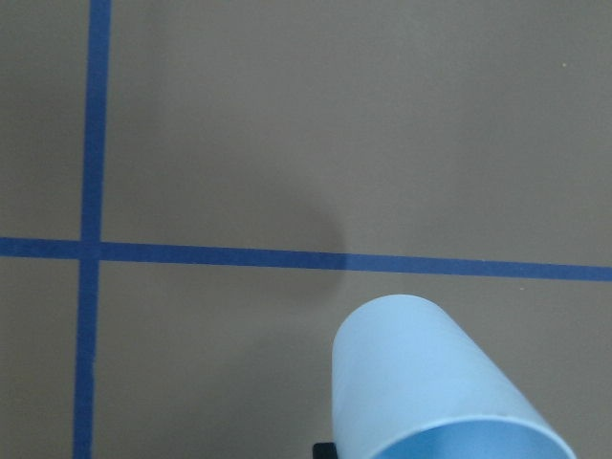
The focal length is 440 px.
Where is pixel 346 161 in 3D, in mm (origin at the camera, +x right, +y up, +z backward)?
(23, 40, -254)

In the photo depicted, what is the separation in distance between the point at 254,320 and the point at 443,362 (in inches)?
5.28

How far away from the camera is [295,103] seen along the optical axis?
0.801ft

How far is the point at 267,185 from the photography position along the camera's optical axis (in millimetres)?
246

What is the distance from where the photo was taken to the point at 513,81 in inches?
10.57

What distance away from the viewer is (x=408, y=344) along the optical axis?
155 mm

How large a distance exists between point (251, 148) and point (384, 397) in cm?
15.4

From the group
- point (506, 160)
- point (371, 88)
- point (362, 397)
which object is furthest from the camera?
point (506, 160)

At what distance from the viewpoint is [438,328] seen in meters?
0.167

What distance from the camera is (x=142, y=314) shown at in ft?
0.792

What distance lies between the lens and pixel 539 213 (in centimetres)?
28.3

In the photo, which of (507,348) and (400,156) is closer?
(400,156)

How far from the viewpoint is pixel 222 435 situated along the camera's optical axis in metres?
0.259

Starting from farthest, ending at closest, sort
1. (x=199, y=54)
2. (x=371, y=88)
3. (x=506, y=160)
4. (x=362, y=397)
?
(x=506, y=160) > (x=371, y=88) > (x=199, y=54) > (x=362, y=397)

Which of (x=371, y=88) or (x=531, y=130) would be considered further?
(x=531, y=130)

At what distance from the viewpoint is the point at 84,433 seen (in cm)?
24.3

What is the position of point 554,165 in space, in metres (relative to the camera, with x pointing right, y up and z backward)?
(0.157, 0.042, -0.281)

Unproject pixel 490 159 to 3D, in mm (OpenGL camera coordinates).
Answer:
(112, 44, -271)

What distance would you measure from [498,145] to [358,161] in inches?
3.55

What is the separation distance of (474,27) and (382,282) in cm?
15.9

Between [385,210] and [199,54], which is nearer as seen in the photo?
[199,54]

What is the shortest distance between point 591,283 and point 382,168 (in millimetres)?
169

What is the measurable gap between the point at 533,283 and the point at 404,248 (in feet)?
0.310
